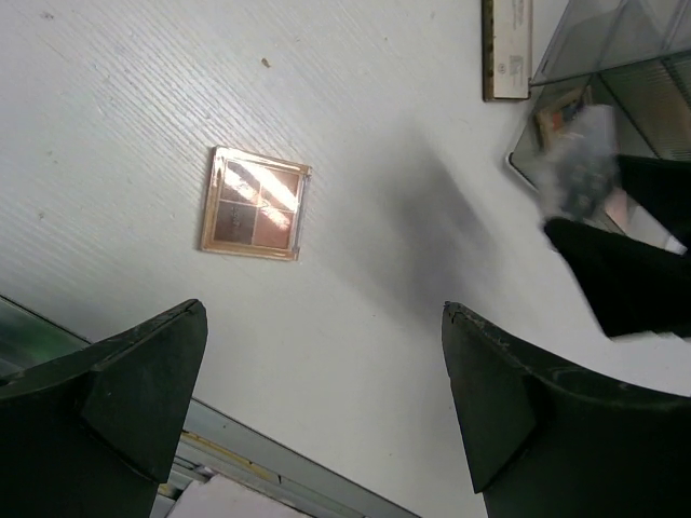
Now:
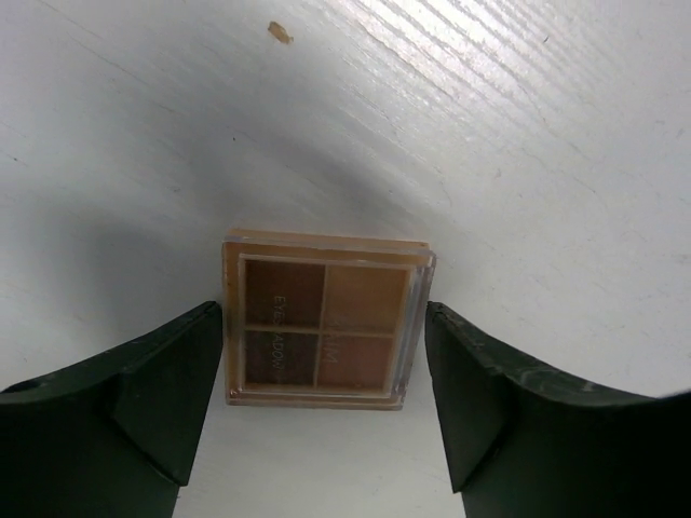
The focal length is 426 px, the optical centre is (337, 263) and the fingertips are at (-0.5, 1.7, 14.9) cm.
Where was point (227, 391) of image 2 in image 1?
[201, 241]
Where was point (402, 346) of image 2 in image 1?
[297, 221]
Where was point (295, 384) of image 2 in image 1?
[241, 242]
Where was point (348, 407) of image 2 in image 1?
[267, 258]
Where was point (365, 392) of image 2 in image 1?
[278, 249]
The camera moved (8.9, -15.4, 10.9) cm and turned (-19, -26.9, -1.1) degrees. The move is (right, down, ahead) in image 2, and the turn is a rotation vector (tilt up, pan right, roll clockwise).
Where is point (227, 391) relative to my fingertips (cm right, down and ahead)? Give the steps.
Match in image 1: (201, 241)
Lens distortion: small
Without the rotation = (201, 241) rotated by (19, 26.9, 1.1) degrees = (407, 91)
Parallax in y = 91 - 391 = -300 px
Pixels from centre = 91 - 263 = -172 px
Depth = (focal length * move down - pixels from centre * move ahead) / parallax = (426 * (-15.4) - (-172) * 10.9) / (-300) = (-6560.4 - (-1874.8)) / (-300) = -4685.6 / (-300) = 15.6 cm
Right of the camera = (x - centre x) * depth / focal length = (227 - 337) * 15.6 / 426 = -4.0 cm
Down from the camera = (y - centre y) * depth / focal length = (391 - 263) * 15.6 / 426 = 4.7 cm
Offset = (right, down, depth) - fingertips = (-4.0, 4.7, 15.6) - (-0.5, 1.7, 14.9) = (-3.5, 3.0, 0.7) cm
Is that point where the fingertips would close? no
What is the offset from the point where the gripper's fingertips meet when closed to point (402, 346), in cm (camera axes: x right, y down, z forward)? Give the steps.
Match in image 1: (297, 221)
Lens distortion: small
Without the rotation = (297, 221) rotated by (19, 26.9, 1.1) degrees = (516, 57)
Parallax in y = 57 - 346 = -289 px
Pixels from centre = 57 - 263 = -206 px
Depth = (focal length * move down - pixels from centre * move ahead) / parallax = (426 * (-15.4) - (-206) * 10.9) / (-289) = (-6560.4 - (-2245.4)) / (-289) = -4315 / (-289) = 14.9 cm
Right of the camera = (x - centre x) * depth / focal length = (402 - 337) * 14.9 / 426 = 2.3 cm
Down from the camera = (y - centre y) * depth / focal length = (346 - 263) * 14.9 / 426 = 2.9 cm
Offset = (right, down, depth) - fingertips = (2.3, 2.9, 14.9) - (-0.5, 1.7, 14.9) = (2.8, 1.2, 0.0) cm
Is that point where the fingertips would close? maybe
